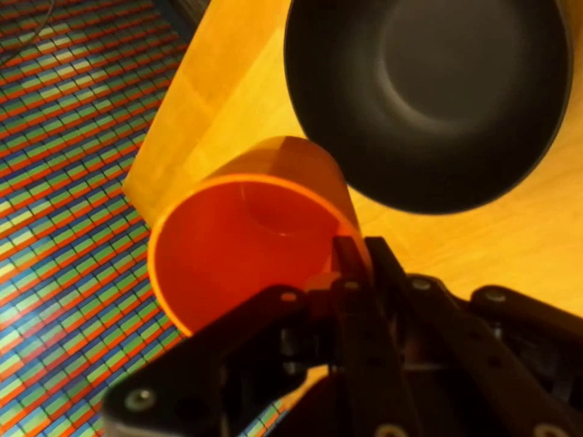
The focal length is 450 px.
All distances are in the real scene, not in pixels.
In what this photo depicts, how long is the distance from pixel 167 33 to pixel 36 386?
1018 millimetres

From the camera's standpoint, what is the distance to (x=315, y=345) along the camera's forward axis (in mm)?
124

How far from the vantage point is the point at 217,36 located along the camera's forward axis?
429 mm

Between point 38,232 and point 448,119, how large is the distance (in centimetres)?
94.6

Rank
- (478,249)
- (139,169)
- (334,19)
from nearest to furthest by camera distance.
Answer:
(334,19) < (478,249) < (139,169)

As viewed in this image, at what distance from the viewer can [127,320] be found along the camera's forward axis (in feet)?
3.276

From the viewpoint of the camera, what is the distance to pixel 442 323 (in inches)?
4.08

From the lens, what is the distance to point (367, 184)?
1.060 feet

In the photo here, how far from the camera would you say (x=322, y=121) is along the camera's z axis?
32.8cm

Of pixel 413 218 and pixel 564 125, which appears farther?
pixel 413 218

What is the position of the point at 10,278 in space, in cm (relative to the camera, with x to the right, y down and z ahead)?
(-58.9, 12.7, 91.8)

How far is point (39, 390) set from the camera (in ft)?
2.860

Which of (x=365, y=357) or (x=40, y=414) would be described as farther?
(x=40, y=414)

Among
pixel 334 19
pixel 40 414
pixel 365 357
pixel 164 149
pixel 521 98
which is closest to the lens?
pixel 365 357

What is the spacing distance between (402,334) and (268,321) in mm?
44

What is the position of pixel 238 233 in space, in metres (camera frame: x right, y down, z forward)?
(-0.026, 0.008, 0.218)

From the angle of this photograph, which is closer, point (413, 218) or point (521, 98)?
point (521, 98)

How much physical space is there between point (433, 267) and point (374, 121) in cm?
15.0

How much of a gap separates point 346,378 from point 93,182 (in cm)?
110.7

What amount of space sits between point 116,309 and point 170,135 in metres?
0.577

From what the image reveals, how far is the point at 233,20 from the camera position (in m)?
0.406

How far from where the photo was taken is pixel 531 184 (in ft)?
1.015

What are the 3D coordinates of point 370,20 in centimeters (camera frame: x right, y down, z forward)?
(5.5, -13.7, 31.0)
